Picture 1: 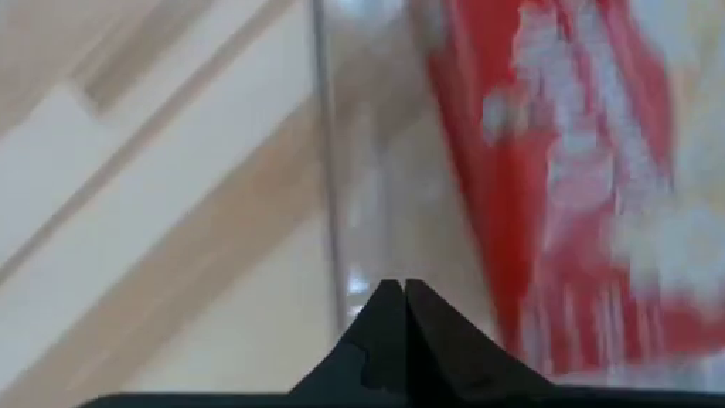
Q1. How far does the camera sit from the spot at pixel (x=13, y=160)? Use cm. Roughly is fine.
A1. about 22 cm

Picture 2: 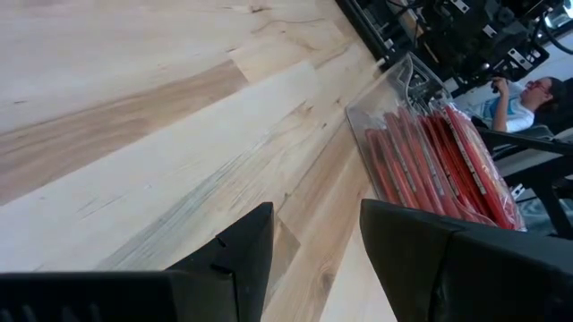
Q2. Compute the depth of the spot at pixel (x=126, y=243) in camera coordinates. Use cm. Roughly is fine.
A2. about 14 cm

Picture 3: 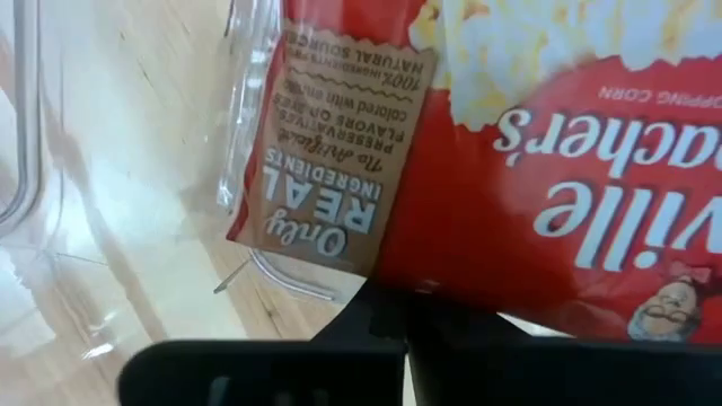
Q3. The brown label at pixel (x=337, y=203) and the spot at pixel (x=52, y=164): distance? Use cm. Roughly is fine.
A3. about 12 cm

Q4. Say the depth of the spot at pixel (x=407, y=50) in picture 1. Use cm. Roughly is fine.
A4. about 19 cm

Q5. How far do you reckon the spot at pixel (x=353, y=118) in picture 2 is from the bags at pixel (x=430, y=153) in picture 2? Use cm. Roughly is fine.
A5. about 11 cm

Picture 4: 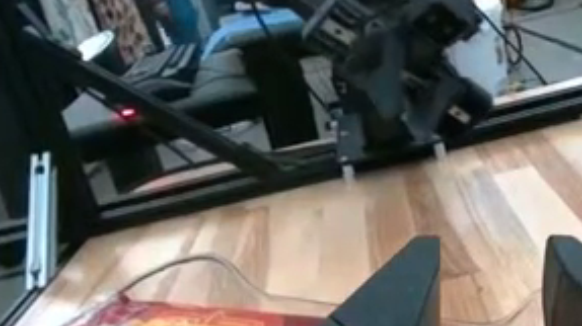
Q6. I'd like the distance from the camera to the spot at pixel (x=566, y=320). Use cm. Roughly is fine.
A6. about 8 cm

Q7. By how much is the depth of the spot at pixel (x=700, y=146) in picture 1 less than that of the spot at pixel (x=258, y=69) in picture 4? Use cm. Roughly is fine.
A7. 112 cm

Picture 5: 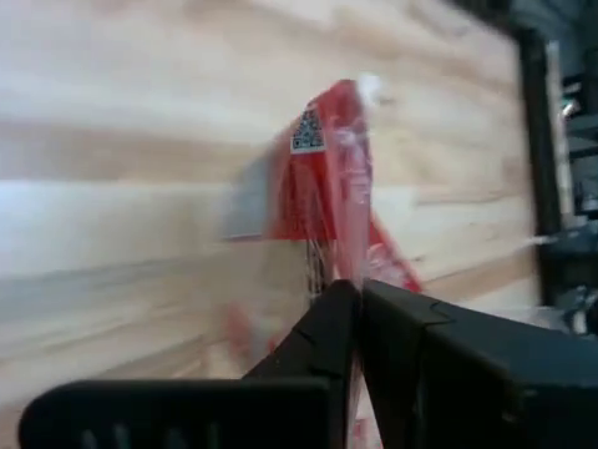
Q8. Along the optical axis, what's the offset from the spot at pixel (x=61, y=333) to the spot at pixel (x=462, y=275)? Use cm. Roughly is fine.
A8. about 25 cm

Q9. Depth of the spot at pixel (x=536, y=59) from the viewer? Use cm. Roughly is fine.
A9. about 62 cm

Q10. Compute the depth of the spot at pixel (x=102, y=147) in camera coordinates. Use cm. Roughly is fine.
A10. about 21 cm

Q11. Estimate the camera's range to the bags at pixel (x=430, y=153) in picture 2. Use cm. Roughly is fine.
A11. about 35 cm

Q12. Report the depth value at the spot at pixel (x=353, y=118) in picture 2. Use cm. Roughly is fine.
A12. about 41 cm

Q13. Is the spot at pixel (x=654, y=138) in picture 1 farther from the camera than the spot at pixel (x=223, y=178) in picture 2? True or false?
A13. false

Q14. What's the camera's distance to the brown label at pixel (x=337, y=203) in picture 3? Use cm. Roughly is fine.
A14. about 8 cm

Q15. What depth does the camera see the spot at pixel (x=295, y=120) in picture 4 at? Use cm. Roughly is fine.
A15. about 127 cm

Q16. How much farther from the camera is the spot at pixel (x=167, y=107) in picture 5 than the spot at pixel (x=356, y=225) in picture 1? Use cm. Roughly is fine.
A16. 4 cm

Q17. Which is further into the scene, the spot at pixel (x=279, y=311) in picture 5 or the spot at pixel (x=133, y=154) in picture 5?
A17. the spot at pixel (x=279, y=311) in picture 5

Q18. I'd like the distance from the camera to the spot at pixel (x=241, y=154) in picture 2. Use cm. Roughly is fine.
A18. about 22 cm

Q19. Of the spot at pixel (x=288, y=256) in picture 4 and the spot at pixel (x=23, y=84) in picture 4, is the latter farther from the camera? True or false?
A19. true

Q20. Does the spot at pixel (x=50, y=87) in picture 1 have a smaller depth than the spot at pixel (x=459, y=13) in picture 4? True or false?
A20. true

